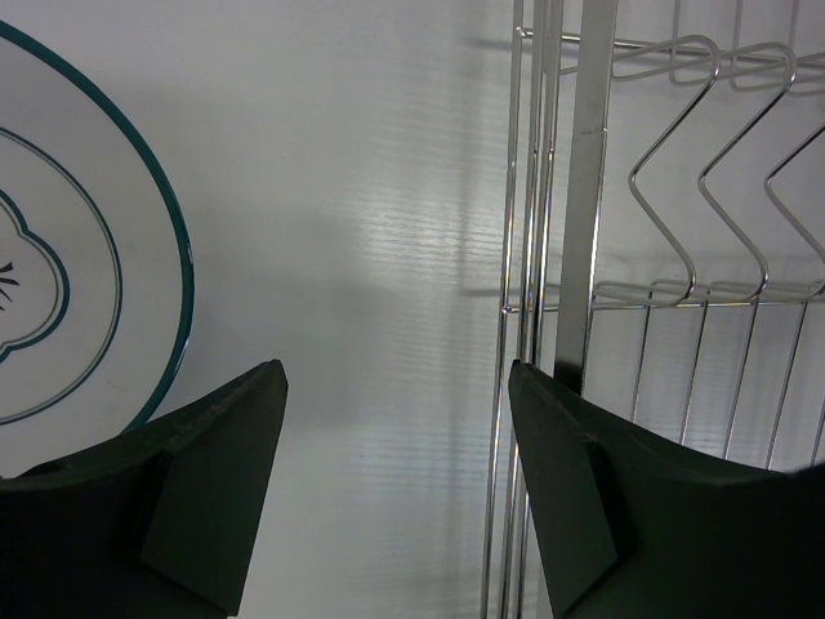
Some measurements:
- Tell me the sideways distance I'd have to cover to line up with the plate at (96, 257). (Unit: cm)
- 11.8 centimeters left
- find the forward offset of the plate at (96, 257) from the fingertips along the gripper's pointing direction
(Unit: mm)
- around 61 millimeters
